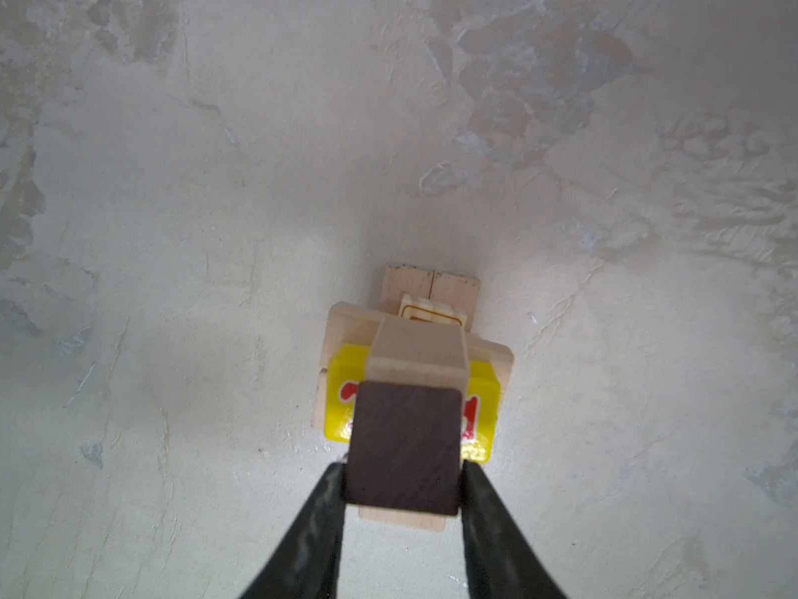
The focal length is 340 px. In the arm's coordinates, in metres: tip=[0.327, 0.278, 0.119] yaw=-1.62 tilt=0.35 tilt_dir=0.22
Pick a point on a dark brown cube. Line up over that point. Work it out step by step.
Dark brown cube: pixel (404, 440)
Where the gripper would land: (400, 487)
Error right in the picture ~ 0.001 m
Error up in the picture ~ 0.015 m
Picture right, in the arm's axes = (cos(yaw), sin(yaw)) = (cos(-1.62), sin(-1.62)) = (-0.049, -0.999)
Picture up, in the arm's axes = (-sin(yaw), cos(yaw)) = (0.999, -0.049)
Move = error right * picture right + error up * picture up = 0.001 * (-0.049, -0.999) + 0.015 * (0.999, -0.049) = (0.015, -0.002) m
Goal = tip + move = (0.327, 0.278) + (0.015, -0.002) = (0.342, 0.276) m
Length of the move = sqrt(0.015**2 + (-0.002)**2) = 0.015 m
Lined up to begin with (within 0.02 m)? 0.015 < 0.02, so yes
